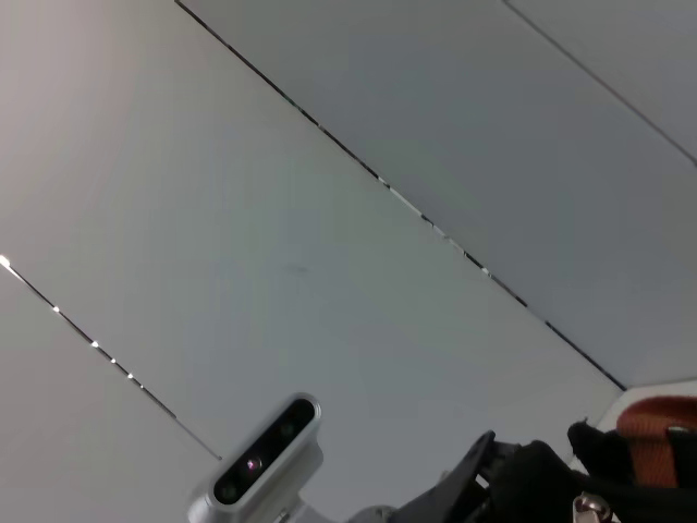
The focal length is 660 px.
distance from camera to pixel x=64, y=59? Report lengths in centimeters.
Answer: 87.6
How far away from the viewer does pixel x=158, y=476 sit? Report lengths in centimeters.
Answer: 78.7
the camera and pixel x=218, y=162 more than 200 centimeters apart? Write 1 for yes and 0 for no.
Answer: 0
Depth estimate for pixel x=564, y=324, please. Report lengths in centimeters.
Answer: 84.1
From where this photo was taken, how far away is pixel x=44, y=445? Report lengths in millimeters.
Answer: 780
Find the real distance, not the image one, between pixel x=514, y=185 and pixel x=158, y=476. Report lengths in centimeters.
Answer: 52.9
